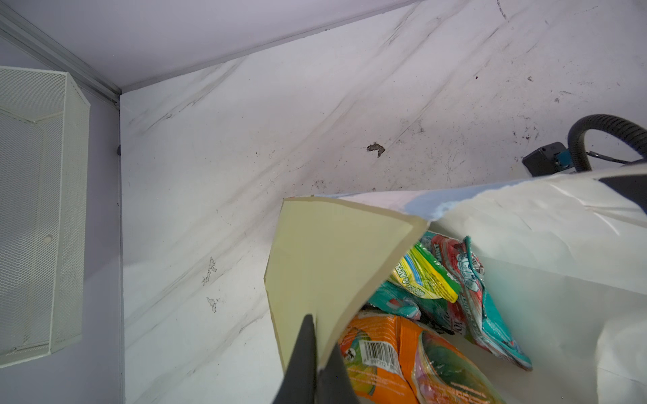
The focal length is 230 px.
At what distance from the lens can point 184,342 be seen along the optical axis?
0.40 meters

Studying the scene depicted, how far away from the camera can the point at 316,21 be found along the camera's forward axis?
1.632ft

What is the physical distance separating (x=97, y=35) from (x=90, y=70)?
0.300 feet

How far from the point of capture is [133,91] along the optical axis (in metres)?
0.53

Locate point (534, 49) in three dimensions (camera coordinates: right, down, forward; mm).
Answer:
(407, -262, 426)

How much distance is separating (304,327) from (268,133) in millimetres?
422

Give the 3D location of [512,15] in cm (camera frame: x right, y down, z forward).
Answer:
(38.2, -33.5, 44.4)

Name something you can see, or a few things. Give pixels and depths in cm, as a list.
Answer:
- orange packet (378,364): 15.0 cm

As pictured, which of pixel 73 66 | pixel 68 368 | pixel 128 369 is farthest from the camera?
pixel 73 66

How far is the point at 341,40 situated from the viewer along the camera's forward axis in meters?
0.48

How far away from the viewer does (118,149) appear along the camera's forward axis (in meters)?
0.50

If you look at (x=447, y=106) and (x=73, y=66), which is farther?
(x=73, y=66)

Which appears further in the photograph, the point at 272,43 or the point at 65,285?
the point at 272,43

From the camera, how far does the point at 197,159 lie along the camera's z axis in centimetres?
46.9

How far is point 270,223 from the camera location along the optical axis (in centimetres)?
42.3

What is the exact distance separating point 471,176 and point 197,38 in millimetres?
599

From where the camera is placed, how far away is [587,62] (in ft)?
1.34

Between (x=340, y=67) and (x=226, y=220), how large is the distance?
36.7cm
